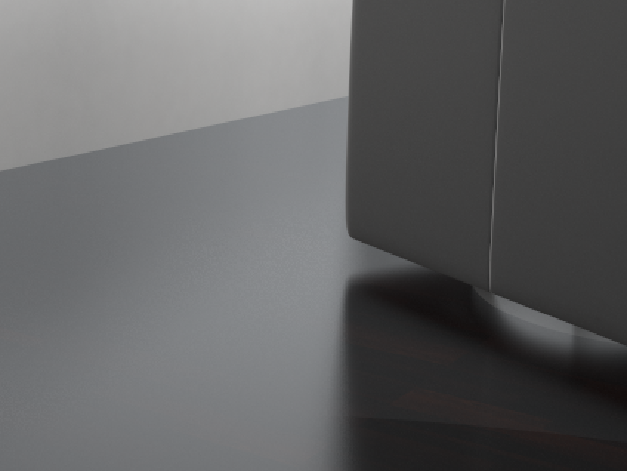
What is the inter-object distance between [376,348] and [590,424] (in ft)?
1.27

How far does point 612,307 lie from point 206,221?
109cm

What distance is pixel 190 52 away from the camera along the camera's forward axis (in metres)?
3.81

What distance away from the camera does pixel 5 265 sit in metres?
2.44

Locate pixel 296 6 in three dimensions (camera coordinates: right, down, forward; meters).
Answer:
(-0.06, -0.76, 4.28)

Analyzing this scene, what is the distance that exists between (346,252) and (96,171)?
2.99 feet

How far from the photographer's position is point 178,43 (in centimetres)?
375

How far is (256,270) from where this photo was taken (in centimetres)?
247

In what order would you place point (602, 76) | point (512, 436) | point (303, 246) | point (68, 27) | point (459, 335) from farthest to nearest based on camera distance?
point (68, 27) → point (303, 246) → point (459, 335) → point (602, 76) → point (512, 436)

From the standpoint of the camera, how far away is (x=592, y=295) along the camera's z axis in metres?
2.01

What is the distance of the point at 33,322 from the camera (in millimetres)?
2138

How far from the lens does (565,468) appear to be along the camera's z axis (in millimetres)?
1676

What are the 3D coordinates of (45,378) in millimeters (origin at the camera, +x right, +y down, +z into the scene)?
(-380, 198, 1904)

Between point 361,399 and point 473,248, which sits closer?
point 361,399

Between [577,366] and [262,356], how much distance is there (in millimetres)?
480

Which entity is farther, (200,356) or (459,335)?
(459,335)

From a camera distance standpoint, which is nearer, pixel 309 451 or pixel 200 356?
pixel 309 451

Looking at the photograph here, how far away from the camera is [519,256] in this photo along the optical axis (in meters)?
2.14

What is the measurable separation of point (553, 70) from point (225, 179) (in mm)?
1356

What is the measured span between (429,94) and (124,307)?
634mm

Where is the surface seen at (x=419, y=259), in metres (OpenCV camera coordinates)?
(0.19, 0.04, 2.36)

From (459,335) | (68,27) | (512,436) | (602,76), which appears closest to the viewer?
(512,436)

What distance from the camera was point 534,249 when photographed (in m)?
2.10
